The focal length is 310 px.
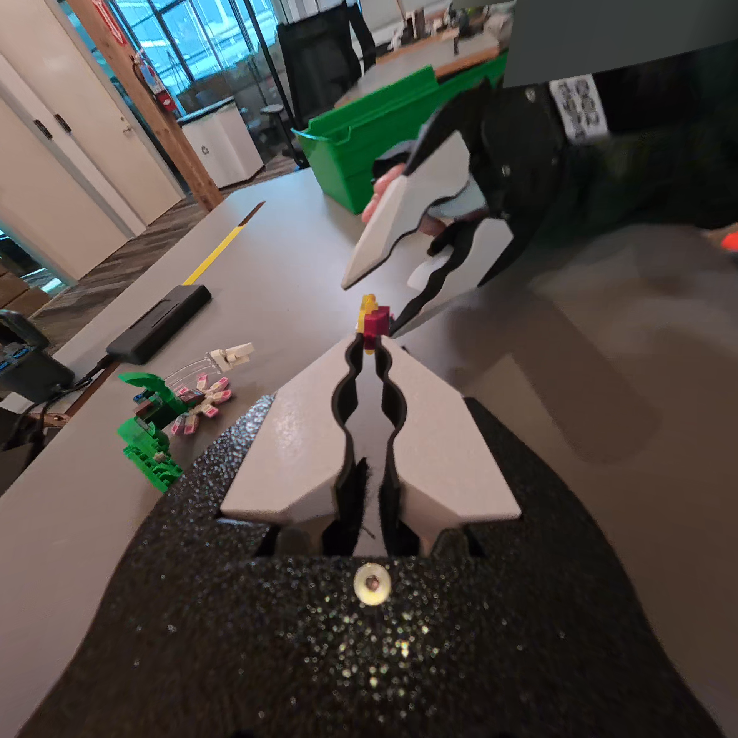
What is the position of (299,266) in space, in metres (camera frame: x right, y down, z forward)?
(-0.092, -0.136, 0.410)

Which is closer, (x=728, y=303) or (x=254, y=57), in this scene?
(x=728, y=303)

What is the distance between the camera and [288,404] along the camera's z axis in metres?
0.09

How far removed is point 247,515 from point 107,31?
405.5cm

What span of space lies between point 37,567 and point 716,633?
37.6 cm

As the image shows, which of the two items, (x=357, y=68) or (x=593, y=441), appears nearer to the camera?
(x=593, y=441)

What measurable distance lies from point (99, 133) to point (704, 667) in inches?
215.40

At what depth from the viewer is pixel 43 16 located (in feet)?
10.30

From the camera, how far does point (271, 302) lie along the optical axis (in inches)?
14.57

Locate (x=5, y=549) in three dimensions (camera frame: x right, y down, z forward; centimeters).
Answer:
(-27.8, 13.8, 23.7)

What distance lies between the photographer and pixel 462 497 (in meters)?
0.07

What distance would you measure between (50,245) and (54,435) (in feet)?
13.60

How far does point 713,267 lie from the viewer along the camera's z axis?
21.6cm

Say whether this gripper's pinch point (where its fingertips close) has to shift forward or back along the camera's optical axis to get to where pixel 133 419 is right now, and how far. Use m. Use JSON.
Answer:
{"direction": "forward", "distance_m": 0.082}

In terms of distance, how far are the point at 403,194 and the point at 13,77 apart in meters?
4.96

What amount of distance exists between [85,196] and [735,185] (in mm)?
4944

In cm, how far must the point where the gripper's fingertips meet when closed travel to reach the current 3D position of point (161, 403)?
19.2

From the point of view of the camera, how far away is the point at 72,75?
10.923 feet

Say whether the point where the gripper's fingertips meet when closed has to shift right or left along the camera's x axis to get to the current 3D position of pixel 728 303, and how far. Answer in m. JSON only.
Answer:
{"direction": "right", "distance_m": 0.226}

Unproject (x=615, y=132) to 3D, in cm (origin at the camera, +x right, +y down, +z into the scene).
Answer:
(12.9, -12.3, 16.1)

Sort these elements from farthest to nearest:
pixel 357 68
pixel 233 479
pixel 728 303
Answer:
pixel 357 68, pixel 728 303, pixel 233 479

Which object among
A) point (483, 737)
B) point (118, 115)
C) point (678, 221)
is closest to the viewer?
point (483, 737)

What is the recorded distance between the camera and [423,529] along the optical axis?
2.91 inches

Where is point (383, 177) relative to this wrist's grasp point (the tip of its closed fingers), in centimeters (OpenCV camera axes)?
(0.9, -10.7, 4.5)

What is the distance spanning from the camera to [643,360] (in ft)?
0.61

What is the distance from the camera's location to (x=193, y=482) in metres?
0.07

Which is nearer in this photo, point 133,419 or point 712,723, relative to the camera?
point 712,723
